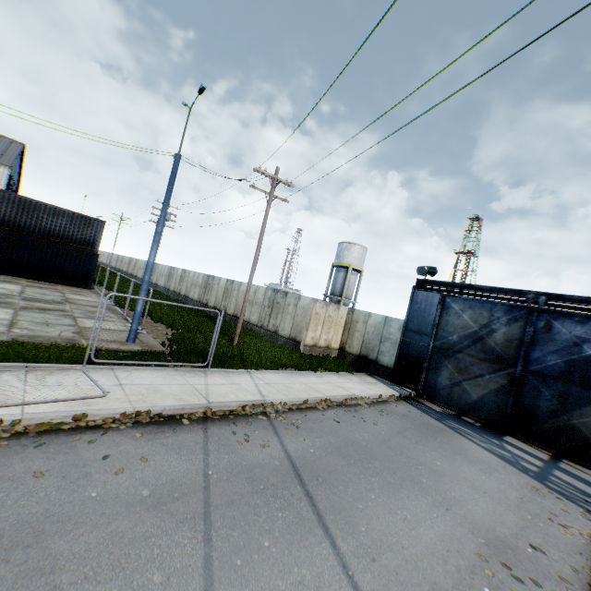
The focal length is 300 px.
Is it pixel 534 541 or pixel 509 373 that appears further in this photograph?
pixel 509 373

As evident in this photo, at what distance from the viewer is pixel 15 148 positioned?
44.9 metres

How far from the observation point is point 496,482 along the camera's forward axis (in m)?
7.87

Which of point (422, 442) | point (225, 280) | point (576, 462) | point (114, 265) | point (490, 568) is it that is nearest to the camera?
point (490, 568)

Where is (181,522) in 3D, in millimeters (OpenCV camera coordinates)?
(-1609, 3198, 4168)

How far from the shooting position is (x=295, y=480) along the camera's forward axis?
579 cm

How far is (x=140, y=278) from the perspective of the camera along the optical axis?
4638 centimetres

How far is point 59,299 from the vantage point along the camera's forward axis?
16.9m

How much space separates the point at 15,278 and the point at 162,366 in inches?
728

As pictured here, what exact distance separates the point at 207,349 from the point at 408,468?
897 centimetres

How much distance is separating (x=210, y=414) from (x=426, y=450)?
21.1 feet

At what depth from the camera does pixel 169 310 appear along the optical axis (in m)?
22.4

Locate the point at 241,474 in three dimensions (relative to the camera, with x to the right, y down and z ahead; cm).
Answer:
(-102, 337, 557)

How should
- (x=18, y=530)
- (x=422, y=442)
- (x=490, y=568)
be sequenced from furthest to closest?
(x=422, y=442)
(x=490, y=568)
(x=18, y=530)

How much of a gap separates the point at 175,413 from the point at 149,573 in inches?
159

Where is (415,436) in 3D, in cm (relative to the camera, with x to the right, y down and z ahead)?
(396, 467, 979)

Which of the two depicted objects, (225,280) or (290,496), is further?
(225,280)

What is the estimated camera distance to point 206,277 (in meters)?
29.3

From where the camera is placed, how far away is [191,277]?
3195 centimetres

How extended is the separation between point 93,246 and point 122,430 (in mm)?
25505

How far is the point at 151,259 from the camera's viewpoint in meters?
11.8

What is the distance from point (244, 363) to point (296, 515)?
8550 millimetres

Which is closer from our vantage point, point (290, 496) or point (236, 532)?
point (236, 532)
